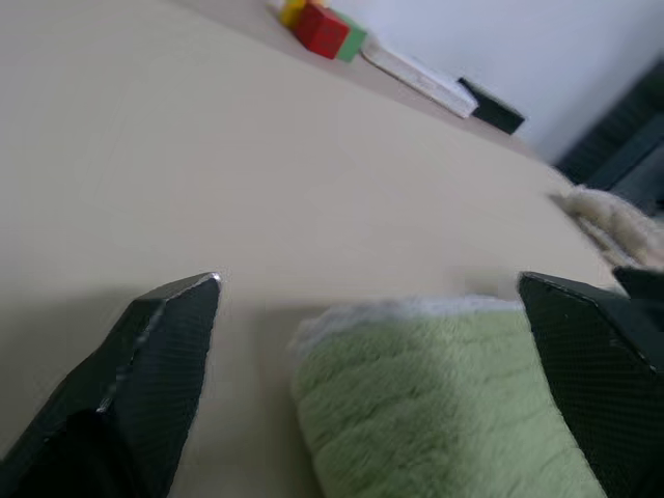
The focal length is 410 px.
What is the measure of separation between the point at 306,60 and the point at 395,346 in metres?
0.356

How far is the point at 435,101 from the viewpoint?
23.36 inches

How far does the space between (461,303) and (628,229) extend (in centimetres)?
46.3

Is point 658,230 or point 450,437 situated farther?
point 658,230

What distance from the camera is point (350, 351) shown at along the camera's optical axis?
101 millimetres

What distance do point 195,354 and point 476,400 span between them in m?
0.075

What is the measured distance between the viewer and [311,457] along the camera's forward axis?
0.100 meters

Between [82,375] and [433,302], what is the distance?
0.323 feet

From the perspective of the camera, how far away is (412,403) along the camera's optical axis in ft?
0.324

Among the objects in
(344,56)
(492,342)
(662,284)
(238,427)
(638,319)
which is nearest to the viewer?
(638,319)

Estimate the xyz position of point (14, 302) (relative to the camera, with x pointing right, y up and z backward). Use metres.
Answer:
(-0.074, -0.012, -0.093)

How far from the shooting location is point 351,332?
0.105 metres

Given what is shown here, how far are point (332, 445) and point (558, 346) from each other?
0.173ft

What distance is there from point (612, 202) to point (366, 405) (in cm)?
54.4

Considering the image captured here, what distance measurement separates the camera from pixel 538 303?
0.309 ft

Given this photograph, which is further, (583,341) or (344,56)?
(344,56)

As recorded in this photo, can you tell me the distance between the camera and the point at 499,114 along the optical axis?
0.711 metres

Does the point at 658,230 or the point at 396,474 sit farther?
the point at 658,230

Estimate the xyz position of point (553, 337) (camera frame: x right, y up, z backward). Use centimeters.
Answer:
(4.8, -1.9, -8.8)

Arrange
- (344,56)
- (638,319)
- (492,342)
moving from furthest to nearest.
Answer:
(344,56) → (492,342) → (638,319)

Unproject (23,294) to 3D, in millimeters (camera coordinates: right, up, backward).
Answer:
(-73, -10, -96)

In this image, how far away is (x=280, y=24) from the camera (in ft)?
1.452

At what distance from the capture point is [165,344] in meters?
0.071
